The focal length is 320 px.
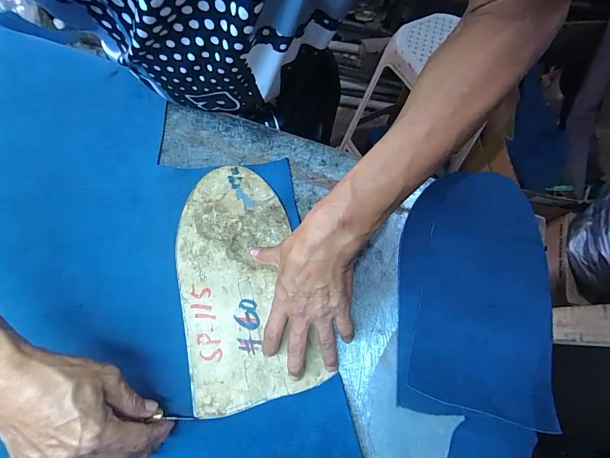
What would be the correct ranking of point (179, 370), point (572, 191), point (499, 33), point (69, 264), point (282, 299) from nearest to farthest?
point (499, 33), point (282, 299), point (179, 370), point (69, 264), point (572, 191)

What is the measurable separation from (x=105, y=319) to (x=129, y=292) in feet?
0.124

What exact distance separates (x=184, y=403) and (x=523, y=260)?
421mm

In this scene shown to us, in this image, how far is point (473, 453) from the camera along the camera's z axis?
12.49 inches

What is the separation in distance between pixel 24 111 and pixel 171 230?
0.884 feet

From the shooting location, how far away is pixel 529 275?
0.370m

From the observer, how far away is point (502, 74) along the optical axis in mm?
239

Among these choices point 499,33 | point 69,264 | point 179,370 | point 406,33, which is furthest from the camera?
point 406,33

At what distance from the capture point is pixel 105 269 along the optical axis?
0.382 m

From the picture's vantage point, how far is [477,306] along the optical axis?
37.2cm

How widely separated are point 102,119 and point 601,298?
4.331ft

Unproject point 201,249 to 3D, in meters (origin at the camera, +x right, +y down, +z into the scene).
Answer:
(-0.126, 0.026, 0.391)

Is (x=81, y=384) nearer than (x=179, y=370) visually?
Yes

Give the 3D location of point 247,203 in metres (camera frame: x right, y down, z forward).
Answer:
(-0.074, -0.032, 0.411)

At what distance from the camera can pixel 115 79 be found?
44.8cm

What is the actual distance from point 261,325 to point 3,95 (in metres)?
0.464

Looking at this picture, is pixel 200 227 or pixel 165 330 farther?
pixel 200 227

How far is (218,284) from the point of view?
1.245 feet

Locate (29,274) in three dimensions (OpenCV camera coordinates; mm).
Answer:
(-320, 53, 373)

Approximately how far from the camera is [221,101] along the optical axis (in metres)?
0.394

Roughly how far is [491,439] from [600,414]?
1.160 m

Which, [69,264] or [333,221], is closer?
[333,221]

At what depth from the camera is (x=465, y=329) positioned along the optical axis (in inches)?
14.30
